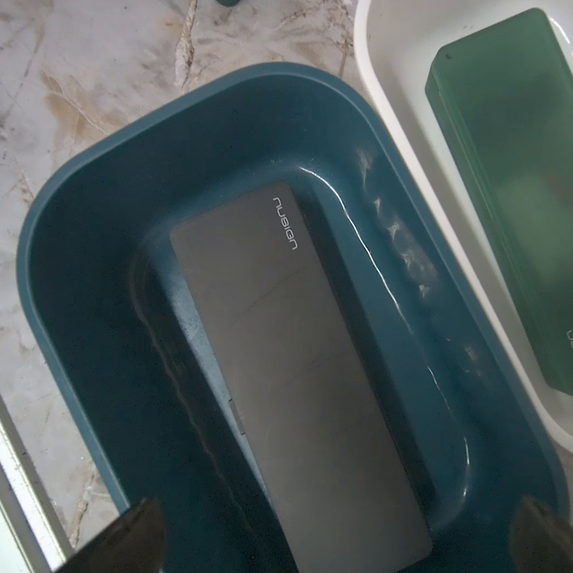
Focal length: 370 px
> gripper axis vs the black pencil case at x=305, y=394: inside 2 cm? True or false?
False.
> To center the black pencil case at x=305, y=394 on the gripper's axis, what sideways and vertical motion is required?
0.7 in to the left, 1.4 in down.
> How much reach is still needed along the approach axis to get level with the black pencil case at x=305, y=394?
Approx. 3.6 in.
